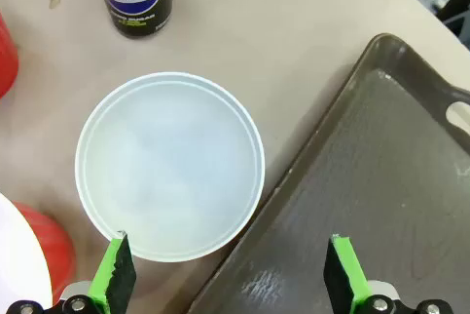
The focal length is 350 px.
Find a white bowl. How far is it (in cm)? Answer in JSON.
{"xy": [171, 162], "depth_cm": 25.1}
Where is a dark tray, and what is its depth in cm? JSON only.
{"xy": [387, 176], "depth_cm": 26.6}
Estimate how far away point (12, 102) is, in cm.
24.3
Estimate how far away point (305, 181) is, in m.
0.26
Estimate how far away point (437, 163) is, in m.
0.27
